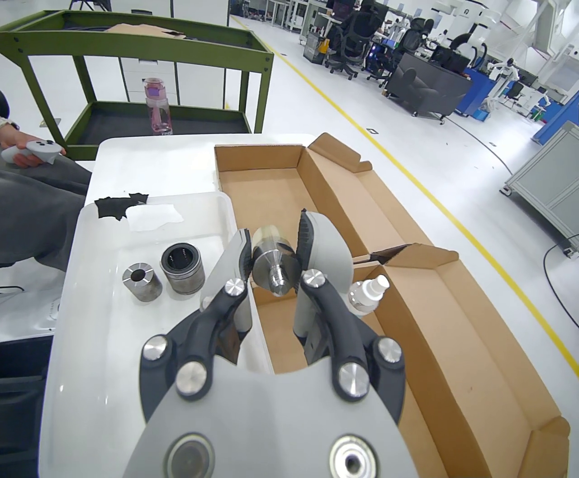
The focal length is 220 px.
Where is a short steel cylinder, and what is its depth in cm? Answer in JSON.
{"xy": [141, 283], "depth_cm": 28.2}
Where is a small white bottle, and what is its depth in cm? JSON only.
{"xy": [368, 294], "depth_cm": 25.4}
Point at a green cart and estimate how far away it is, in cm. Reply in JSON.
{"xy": [136, 49], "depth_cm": 51.8}
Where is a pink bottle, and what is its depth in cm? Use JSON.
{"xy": [158, 105], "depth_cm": 75.4}
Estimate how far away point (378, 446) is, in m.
0.045
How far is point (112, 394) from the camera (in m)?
0.244
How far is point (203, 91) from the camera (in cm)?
182.1
